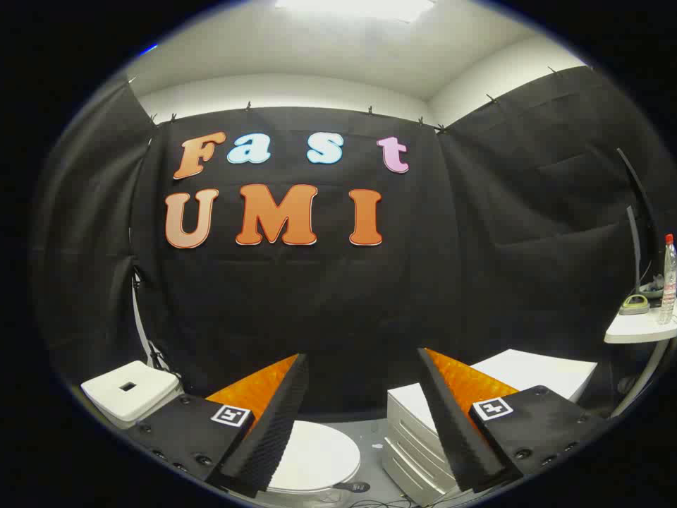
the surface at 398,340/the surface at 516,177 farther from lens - the surface at 398,340
